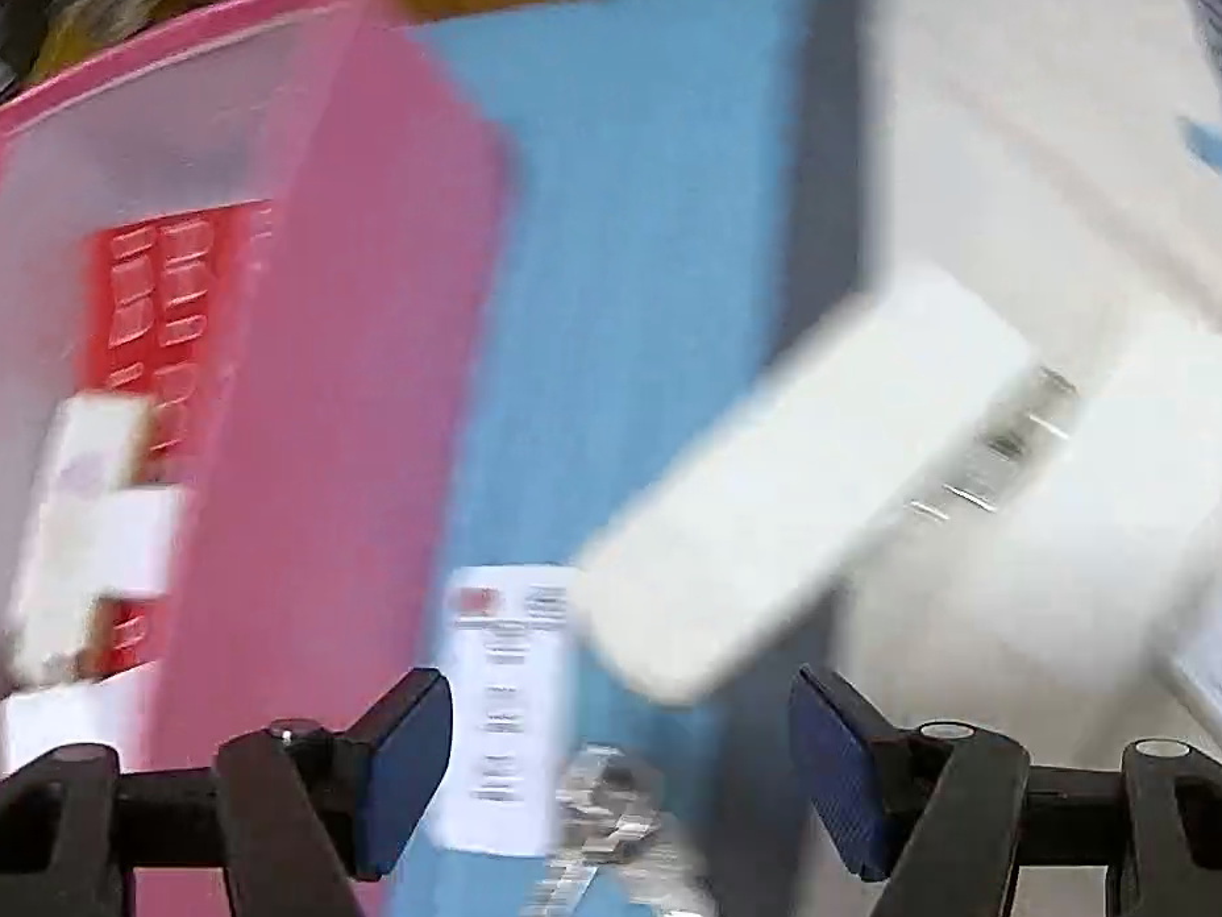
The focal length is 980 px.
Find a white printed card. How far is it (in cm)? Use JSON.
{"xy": [506, 702], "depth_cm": 28.0}
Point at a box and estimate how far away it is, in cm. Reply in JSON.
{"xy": [354, 370], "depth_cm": 27.6}
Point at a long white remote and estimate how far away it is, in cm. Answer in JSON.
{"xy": [815, 476], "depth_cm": 24.8}
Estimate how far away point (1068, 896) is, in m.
0.20
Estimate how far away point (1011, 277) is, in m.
0.27
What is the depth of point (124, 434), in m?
0.35
